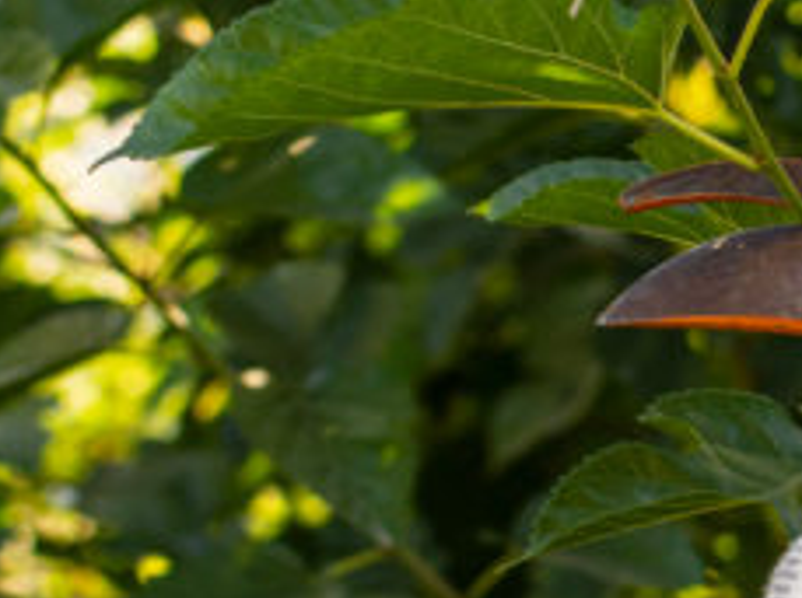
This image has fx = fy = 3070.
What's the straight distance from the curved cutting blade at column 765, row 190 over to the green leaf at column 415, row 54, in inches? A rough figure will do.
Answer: Estimated: 3 in.
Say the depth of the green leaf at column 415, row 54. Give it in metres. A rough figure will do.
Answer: Estimated at 0.67 m.
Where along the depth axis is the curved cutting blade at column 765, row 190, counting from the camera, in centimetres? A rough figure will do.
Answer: 70 cm or so.
